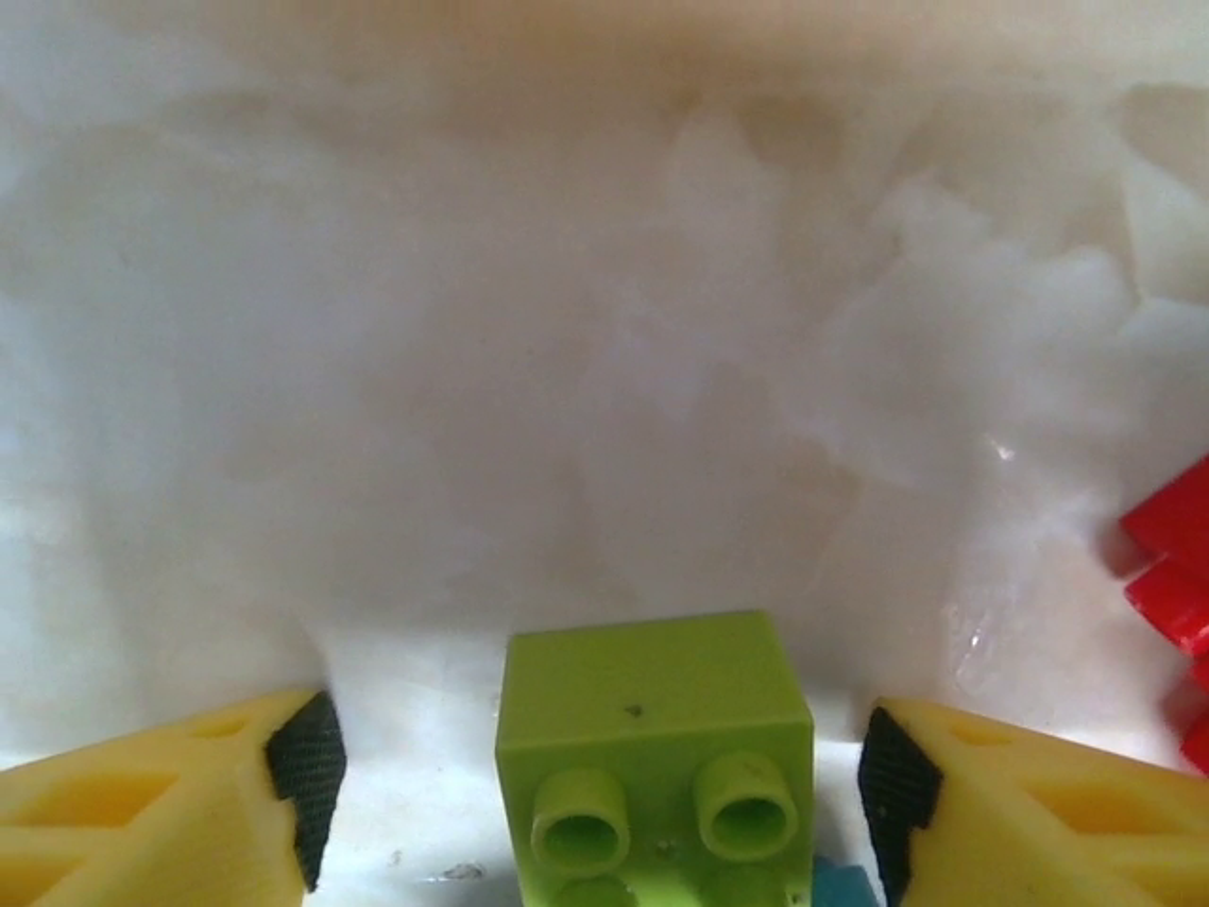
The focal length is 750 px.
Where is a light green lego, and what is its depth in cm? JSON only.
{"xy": [652, 756], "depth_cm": 7.2}
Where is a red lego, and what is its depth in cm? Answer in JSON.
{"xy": [1175, 567], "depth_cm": 8.0}
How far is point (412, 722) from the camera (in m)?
0.094
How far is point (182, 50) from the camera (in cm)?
6.6
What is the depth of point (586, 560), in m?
0.086
